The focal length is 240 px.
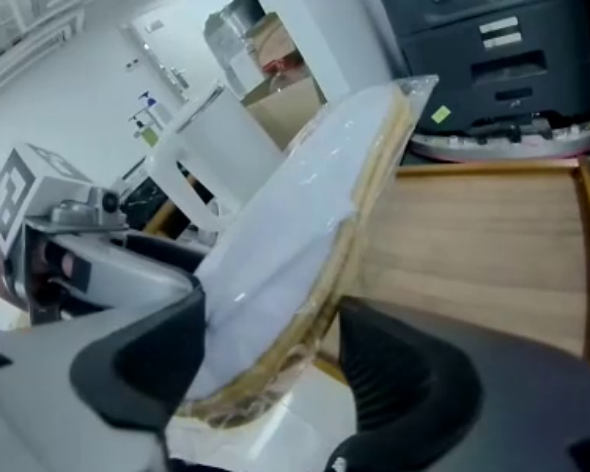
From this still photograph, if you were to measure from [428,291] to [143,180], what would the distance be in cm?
54.6

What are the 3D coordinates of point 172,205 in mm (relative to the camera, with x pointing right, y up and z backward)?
(-272, 61, -489)

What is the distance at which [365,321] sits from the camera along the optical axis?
7.7cm

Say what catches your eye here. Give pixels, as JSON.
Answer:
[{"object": "slippers", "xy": [296, 217]}]

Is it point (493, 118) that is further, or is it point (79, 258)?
point (493, 118)

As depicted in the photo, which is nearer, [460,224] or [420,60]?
[460,224]

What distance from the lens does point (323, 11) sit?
46.7cm

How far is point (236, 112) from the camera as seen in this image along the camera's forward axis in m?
0.300

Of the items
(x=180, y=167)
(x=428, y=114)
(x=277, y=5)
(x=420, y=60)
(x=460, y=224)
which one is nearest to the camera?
(x=460, y=224)

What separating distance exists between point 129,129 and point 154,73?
2.692 feet

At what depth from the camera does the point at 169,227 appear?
1.626 feet

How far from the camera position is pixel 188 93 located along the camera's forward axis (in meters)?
2.593

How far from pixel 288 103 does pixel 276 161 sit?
1.594 feet

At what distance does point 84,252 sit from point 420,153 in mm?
913

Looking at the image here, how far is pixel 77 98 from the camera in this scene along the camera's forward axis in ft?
5.843

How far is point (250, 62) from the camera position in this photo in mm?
1109

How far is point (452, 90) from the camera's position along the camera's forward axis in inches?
20.78

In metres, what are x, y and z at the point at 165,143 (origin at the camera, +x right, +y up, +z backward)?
(-0.167, 0.114, -0.266)
